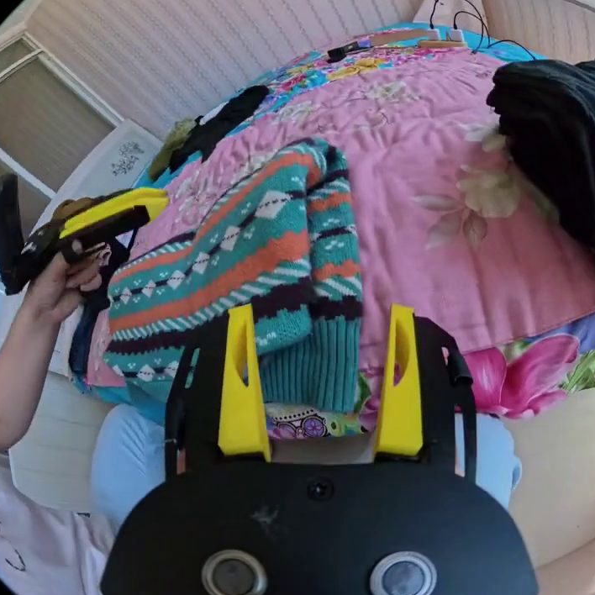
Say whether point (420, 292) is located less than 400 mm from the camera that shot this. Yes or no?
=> Yes
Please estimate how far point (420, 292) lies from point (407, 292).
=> Approx. 11 mm
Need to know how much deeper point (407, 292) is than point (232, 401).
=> Approx. 112 mm
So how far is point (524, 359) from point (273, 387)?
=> Approx. 225 mm
